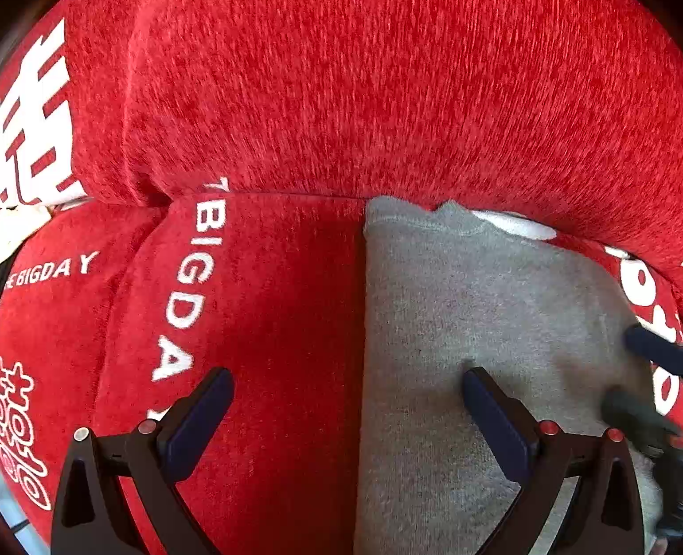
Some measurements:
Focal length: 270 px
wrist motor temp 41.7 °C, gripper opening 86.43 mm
**Between pixel (x=426, y=393) and the small grey garment at (x=477, y=320), which is at greater depth?**
Probably the small grey garment at (x=477, y=320).

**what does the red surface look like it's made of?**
It looks like a soft, plush fabric with a short fuzzy pile.

**Tell me how far into the scene pixel (x=209, y=111) sits, measured from the camera. Roughly is fine.**
I'd say 5 inches.

**Estimate depth: pixel (x=393, y=56). Roughly is fine.**
Its depth is about 4 inches.

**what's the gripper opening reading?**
The gripper opening reads 86.43 mm.

**The spot at (x=517, y=224) is how far from the camera? Roughly is fine.**
7 inches or so.

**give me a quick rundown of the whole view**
A piece of plain grey cloth is lying on plush red padded fabric printed with white lettering and characters. Dark gripper fingers reach in from the bottom, on the left and right. A fuzzy red padded section runs across the top.

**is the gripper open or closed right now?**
It's open, with the fingers spread apart.

